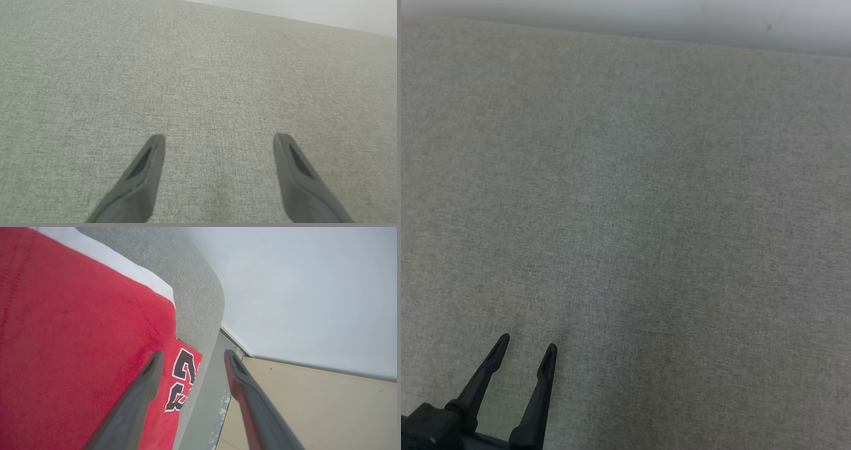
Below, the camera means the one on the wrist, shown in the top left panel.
the surface at column 288, row 68 camera depth ... 27.1 cm.
the surface at column 236, row 3 z distance from camera ... 56.9 cm.
the surface at column 120, row 60/the surface at column 255, row 153 farther from lens ... The surface at column 120, row 60.
camera-to-surface at column 332, row 103 distance ... 23.8 cm.
distance from camera to the surface at column 107, row 212 ... 7.2 cm.
depth reading for the surface at column 112, row 12 ... 30.5 cm.
the surface at column 120, row 60 → the surface at column 288, row 68 length ... 16.0 cm.
